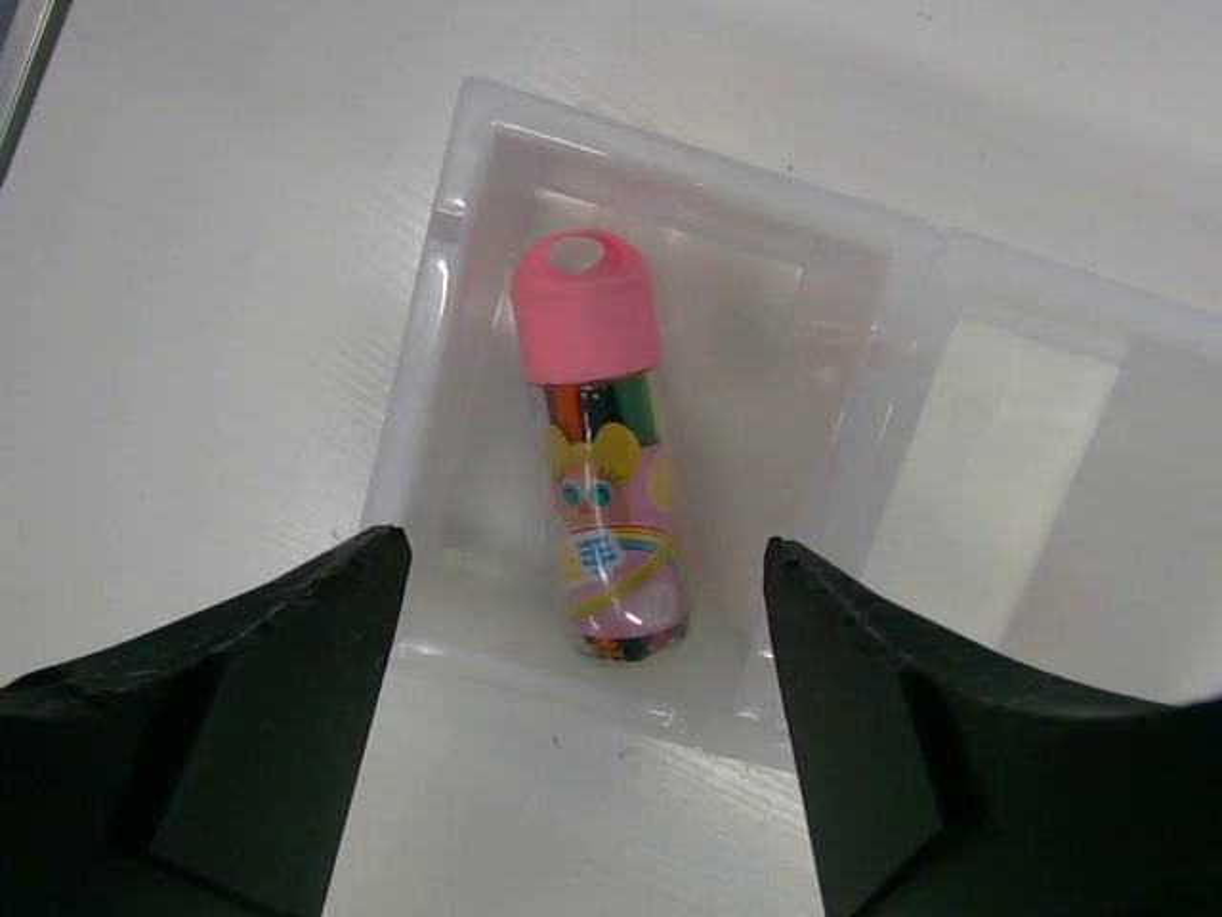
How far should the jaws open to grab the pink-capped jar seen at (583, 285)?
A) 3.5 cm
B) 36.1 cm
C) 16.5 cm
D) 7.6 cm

A) 3.5 cm

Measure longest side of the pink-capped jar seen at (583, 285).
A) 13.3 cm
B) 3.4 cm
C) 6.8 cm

A) 13.3 cm

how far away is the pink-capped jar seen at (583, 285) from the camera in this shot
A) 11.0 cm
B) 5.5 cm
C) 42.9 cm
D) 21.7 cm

D) 21.7 cm

